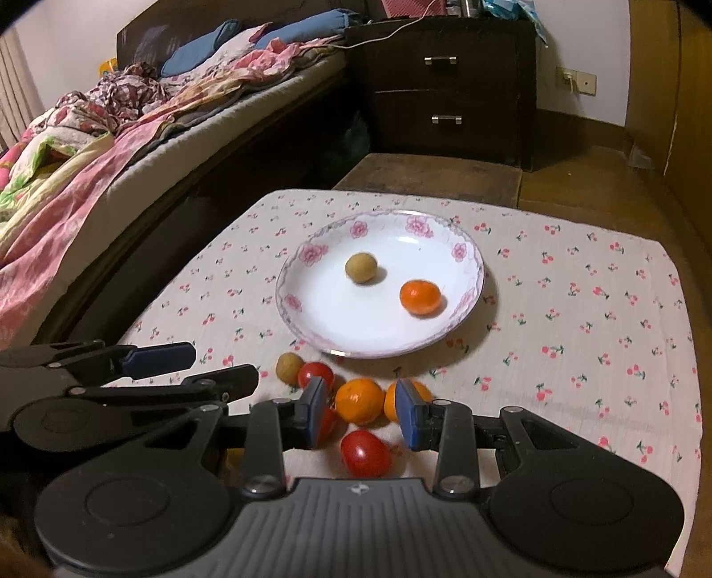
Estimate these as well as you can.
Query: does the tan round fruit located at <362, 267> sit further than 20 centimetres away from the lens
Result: yes
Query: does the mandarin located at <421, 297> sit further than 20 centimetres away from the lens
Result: yes
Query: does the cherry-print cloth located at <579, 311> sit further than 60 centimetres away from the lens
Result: no
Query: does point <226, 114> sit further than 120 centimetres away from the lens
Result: no
